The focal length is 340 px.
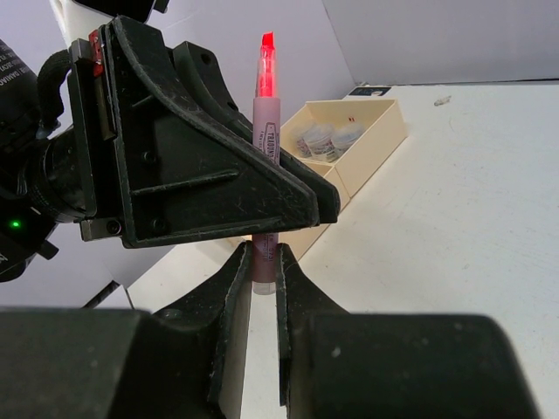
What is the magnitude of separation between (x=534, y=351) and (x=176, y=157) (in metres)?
0.326

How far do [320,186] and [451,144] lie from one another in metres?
0.470

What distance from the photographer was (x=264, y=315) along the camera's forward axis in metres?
0.461

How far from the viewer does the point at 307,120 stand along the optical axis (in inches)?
28.28

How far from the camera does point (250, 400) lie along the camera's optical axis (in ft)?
1.247

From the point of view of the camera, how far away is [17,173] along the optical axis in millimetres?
207

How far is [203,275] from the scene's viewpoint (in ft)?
1.947

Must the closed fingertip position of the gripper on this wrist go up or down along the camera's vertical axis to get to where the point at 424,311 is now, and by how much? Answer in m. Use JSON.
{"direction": "down", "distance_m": 0.085}

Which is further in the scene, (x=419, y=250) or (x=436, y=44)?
(x=436, y=44)

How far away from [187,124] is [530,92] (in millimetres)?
585

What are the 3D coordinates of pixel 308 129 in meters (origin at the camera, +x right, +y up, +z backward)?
(0.056, 0.166, -0.668)

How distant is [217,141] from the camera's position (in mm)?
135

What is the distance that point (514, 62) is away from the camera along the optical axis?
0.571 meters

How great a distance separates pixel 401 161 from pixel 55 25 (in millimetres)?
595

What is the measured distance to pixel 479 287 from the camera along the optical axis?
1.138ft

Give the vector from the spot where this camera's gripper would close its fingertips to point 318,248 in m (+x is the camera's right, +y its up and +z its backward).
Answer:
(0.063, -0.033, -0.352)

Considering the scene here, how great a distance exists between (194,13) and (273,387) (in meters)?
0.647

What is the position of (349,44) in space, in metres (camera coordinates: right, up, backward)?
(0.165, 0.404, -0.803)

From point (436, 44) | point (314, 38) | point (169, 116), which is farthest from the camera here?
point (314, 38)

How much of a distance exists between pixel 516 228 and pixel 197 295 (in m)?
0.400

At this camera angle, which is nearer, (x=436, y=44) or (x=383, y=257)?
(x=383, y=257)

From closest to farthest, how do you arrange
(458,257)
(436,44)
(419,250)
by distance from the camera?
(458,257) → (419,250) → (436,44)

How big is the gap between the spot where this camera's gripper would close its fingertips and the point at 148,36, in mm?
110

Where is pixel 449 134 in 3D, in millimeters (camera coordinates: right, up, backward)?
(269, 127, -539)

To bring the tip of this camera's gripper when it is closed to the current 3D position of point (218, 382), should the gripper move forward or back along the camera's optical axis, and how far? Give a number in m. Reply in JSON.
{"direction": "back", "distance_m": 0.085}

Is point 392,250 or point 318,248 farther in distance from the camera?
point 318,248

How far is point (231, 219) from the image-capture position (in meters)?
0.136
